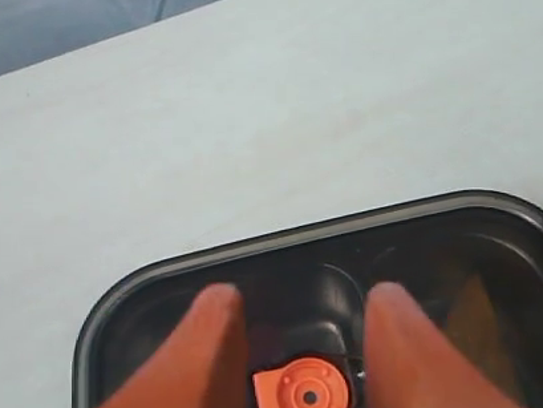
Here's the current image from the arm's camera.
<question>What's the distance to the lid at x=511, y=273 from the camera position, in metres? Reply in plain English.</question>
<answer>The estimated depth of the lid at x=511, y=273 from the camera is 0.328 m.</answer>
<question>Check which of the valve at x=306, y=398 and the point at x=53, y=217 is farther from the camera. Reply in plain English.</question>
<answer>Between the valve at x=306, y=398 and the point at x=53, y=217, the one lying at greater depth is the point at x=53, y=217.</answer>
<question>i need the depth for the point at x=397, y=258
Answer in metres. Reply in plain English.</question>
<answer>The point at x=397, y=258 has a depth from the camera of 0.329 m.</answer>
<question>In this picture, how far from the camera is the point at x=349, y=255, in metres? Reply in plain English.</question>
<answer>The distance between the camera and the point at x=349, y=255 comes out to 0.325 m.</answer>
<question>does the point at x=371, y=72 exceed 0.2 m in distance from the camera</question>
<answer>yep</answer>
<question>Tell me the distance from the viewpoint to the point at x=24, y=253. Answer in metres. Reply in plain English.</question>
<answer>The camera sees the point at x=24, y=253 at a depth of 0.426 m.</answer>
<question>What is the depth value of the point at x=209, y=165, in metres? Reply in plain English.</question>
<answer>From the look of it, the point at x=209, y=165 is 0.453 m from the camera.</answer>
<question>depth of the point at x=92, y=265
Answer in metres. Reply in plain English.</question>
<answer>From the viewpoint of this photo, the point at x=92, y=265 is 0.415 m away.</answer>
